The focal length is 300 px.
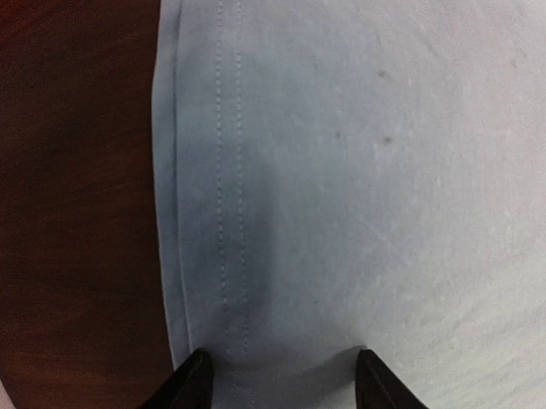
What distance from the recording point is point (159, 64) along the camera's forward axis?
0.292 feet

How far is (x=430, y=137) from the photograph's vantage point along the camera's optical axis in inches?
3.35

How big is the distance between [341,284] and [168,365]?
72mm

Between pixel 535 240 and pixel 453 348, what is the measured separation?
5.5 centimetres

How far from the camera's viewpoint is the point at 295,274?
3.57 inches

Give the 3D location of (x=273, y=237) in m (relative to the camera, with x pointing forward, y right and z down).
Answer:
(0.090, 0.000, 0.010)

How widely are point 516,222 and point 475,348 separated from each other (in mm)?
52

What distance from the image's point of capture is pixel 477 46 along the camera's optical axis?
0.081 metres

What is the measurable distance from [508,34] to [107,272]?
18.3cm

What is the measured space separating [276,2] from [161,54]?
43mm

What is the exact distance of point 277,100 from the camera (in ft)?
0.287

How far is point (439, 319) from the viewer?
8.9 cm

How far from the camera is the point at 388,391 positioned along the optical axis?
0.062 metres

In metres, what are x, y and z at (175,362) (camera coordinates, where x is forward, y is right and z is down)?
(0.096, -0.037, 0.058)

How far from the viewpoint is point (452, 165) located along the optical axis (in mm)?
85

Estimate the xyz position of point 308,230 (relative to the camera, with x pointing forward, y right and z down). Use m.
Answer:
(0.089, 0.011, 0.008)

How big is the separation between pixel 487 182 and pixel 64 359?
7.47 inches

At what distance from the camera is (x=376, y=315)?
3.55 inches
